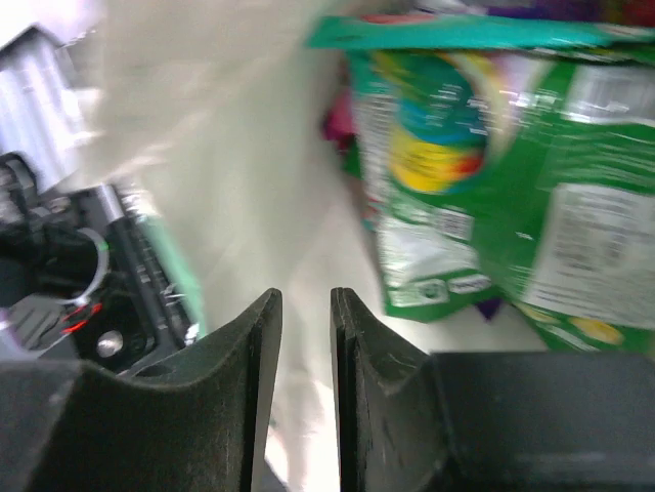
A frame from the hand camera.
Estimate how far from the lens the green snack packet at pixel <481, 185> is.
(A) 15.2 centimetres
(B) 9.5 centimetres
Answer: (A)
